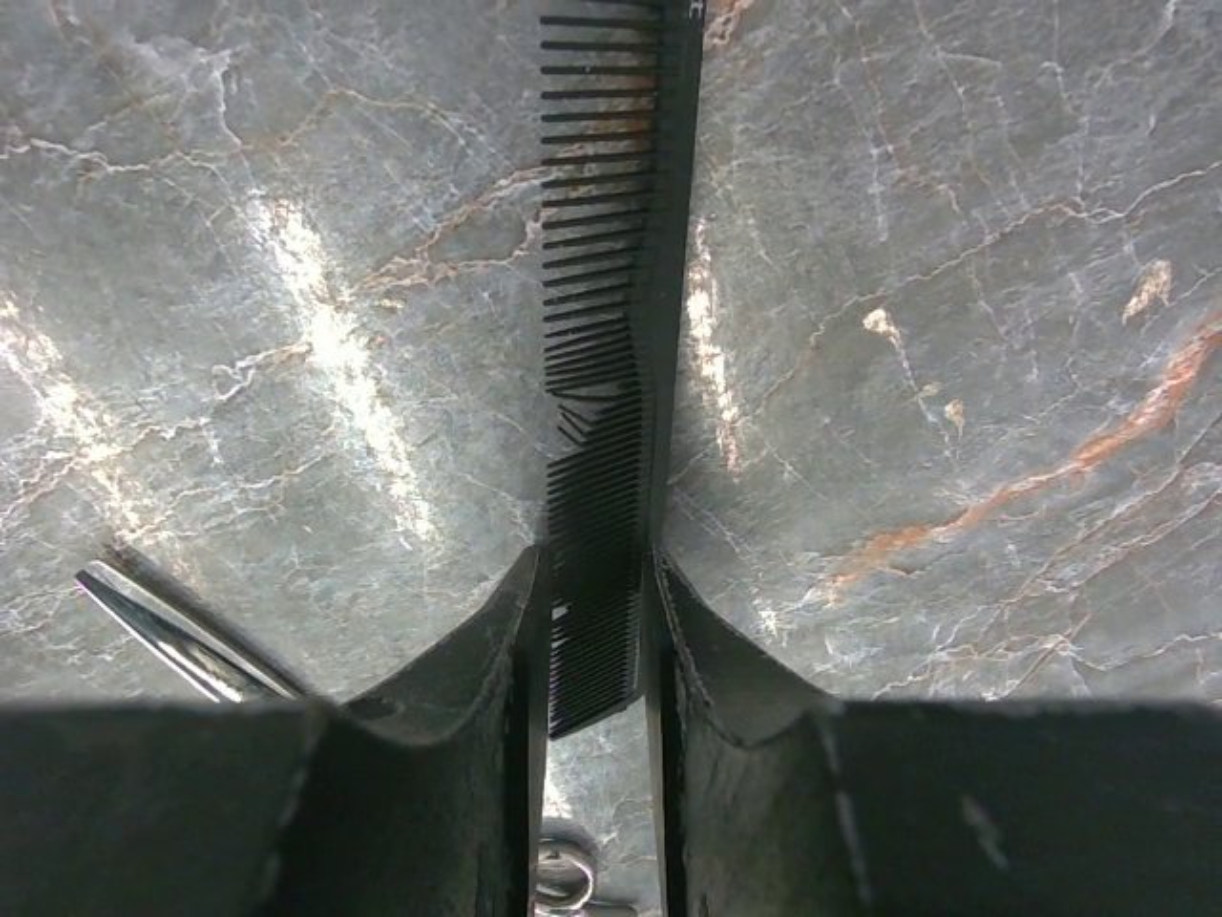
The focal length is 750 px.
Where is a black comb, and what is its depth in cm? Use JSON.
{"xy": [621, 56], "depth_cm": 11.0}
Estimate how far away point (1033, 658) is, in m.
0.17
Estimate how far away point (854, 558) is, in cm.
15.8
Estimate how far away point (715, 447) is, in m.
0.14
